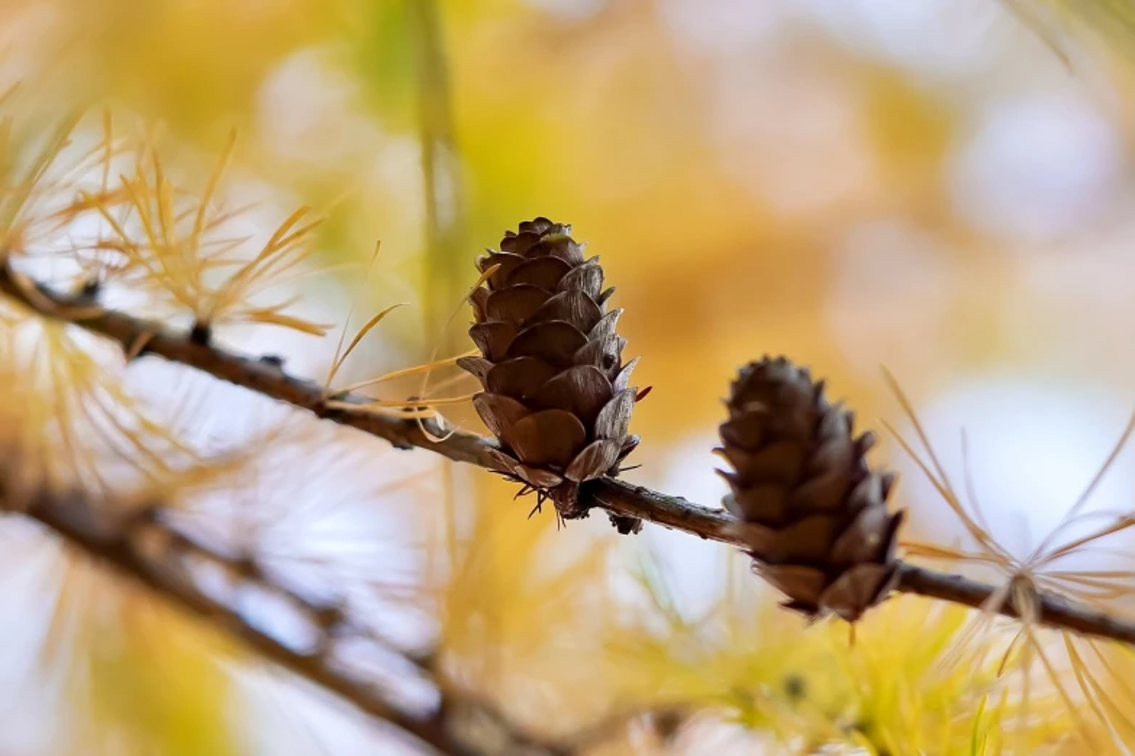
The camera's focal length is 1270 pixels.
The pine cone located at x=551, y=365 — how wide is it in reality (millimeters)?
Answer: Roughly 20 millimeters.
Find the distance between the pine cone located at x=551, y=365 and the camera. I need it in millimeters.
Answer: Its depth is about 145 millimeters.
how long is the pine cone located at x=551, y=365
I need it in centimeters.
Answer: Probably 3.4 centimeters.
